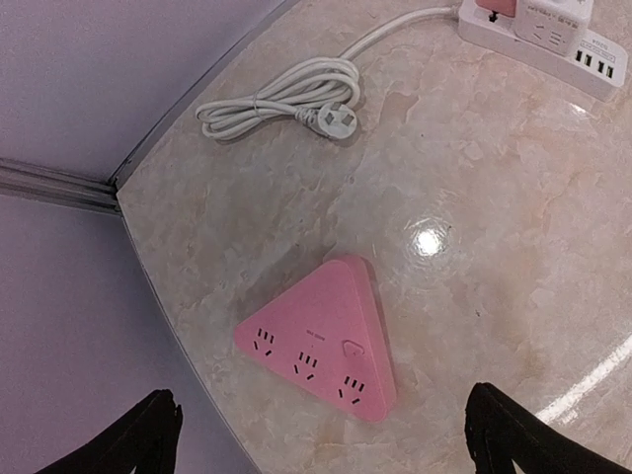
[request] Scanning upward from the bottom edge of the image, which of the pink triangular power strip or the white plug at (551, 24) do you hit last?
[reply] the white plug
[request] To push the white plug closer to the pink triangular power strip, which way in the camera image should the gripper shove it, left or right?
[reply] left
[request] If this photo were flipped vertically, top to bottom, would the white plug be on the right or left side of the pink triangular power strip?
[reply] right
